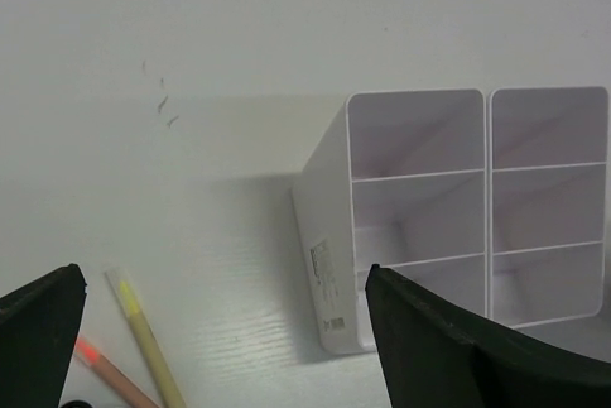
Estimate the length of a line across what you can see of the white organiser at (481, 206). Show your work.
True size ≈ 21.3 cm
Edges: (299, 225), (603, 212)
Apparent size = √((603 - 299)² + (225 - 212)²) = 304 px
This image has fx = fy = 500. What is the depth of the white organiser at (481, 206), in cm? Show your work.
Depth = focal length × true size / apparent size = 500 × 21.3 / 304 = 35.0 cm
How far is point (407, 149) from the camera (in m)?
0.37
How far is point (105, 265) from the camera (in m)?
0.36
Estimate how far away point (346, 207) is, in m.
0.30
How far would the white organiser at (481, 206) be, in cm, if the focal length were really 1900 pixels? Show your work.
Depth = focal length × true size / apparent size = 1900 × 21.3 / 304 = 133.1 cm
